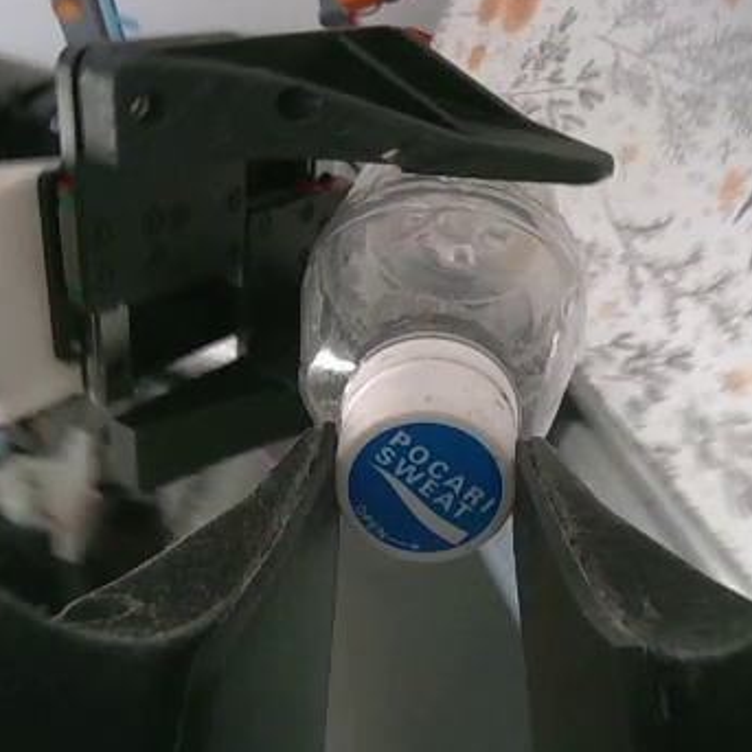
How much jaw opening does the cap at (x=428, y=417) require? 2.7 centimeters
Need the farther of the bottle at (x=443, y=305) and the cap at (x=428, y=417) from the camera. The bottle
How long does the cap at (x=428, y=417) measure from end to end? 3.9 centimeters
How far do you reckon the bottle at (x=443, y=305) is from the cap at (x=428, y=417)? 4.5 centimeters
